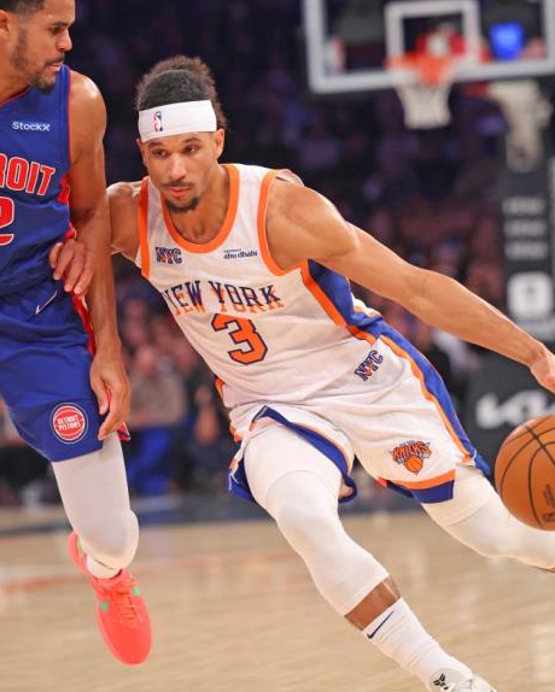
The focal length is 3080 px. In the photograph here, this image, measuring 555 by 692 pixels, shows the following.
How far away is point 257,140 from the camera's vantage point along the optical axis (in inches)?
1348

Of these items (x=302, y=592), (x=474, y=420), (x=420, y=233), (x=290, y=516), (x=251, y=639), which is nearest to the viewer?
(x=290, y=516)

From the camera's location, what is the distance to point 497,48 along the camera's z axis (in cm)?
2276

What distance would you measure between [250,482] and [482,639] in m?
3.08

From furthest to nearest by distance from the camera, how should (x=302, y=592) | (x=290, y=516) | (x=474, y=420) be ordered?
(x=474, y=420) > (x=302, y=592) > (x=290, y=516)

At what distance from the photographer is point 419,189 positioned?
32.8 meters

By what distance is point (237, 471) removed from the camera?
8.81 metres

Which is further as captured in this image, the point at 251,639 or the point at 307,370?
the point at 251,639

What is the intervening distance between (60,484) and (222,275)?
29.6 inches

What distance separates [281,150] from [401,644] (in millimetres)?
25846

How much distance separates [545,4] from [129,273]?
10.7 metres

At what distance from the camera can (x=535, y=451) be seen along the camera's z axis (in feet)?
27.8

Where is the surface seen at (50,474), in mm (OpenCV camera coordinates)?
(-2105, 1189, 28460)

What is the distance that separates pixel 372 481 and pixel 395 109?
8.52m

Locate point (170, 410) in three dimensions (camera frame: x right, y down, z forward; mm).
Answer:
(-940, 568, 27059)

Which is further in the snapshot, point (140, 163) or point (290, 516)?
point (140, 163)

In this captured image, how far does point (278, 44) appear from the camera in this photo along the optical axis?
35667 mm

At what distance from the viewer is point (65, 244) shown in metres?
8.72

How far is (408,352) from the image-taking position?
928 cm

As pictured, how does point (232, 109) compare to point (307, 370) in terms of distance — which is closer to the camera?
point (307, 370)

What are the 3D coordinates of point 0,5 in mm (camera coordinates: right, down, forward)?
(-745, -917, 8285)

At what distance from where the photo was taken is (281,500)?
8160mm

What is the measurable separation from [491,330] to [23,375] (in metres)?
1.32
